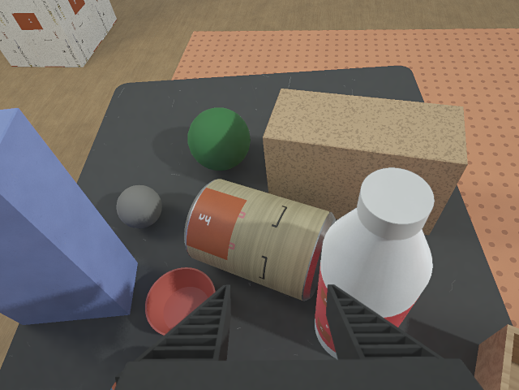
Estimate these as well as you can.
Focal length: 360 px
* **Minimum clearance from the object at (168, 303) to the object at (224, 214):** 0.3 inches
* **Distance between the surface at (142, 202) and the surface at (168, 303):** 3.8 inches
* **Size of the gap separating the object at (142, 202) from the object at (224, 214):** 2.2 inches
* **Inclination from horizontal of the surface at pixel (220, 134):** 39°
